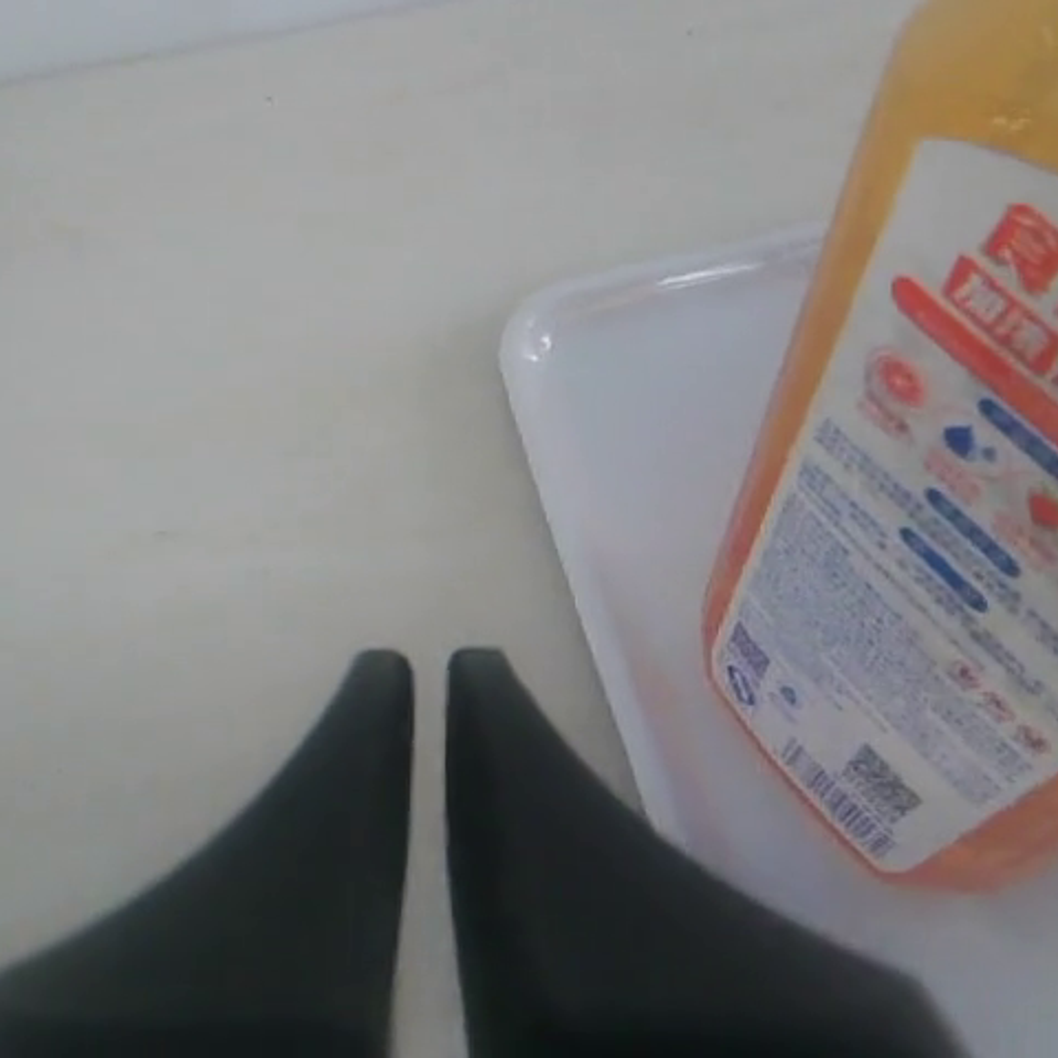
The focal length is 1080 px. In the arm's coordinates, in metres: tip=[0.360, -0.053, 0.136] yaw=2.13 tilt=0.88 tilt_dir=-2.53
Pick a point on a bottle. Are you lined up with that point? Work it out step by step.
Bottle: at (926, 600)
Going straight down, the gripper lands at: (491, 954)
Error right in the picture: about 0.075 m
Error up in the picture: about 0.040 m
Picture right, in the arm's axes = (cos(yaw), sin(yaw)) = (cos(2.13), sin(2.13)) = (-0.531, 0.848)
Picture up, in the arm's axes = (-sin(yaw), cos(yaw)) = (-0.848, -0.531)
Move = error right * picture right + error up * picture up = 0.075 * (-0.531, 0.848) + 0.040 * (-0.848, -0.531) = (-0.074, 0.042) m
Goal = tip + move = (0.360, -0.053) + (-0.074, 0.042) = (0.286, -0.011) m
Distance to move = sqrt((-0.074)^2 + 0.042^2) = 0.085 m
Lined up (within 0.02 m)? 0.085 >= 0.02, so no
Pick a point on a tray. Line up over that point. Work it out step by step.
Tray: at (638, 369)
Going straight down, the gripper lands at: (491, 954)
Error right in the picture: about 0.052 m
Error up in the picture: about 0.174 m
Picture right, in the arm's axes = (cos(yaw), sin(yaw)) = (cos(2.13), sin(2.13)) = (-0.531, 0.848)
Picture up, in the arm's axes = (-sin(yaw), cos(yaw)) = (-0.848, -0.531)
Move = error right * picture right + error up * picture up = 0.052 * (-0.531, 0.848) + 0.174 * (-0.848, -0.531) = (-0.175, -0.048) m
Goal = tip + move = (0.360, -0.053) + (-0.175, -0.048) = (0.185, -0.101) m
Distance to move = sqrt((-0.175)^2 + (-0.048)^2) = 0.181 m
Lined up to begin with (within 0.02 m)? 0.181 >= 0.02, so no
